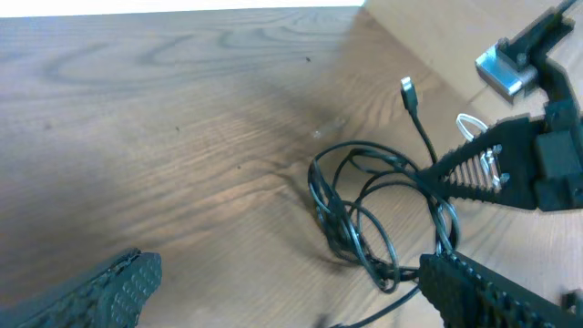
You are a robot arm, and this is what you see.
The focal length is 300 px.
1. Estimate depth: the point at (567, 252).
535 mm.
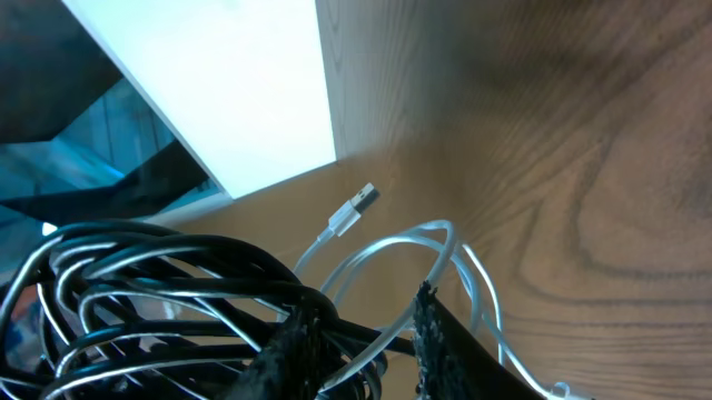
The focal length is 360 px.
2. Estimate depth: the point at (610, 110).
170 mm.
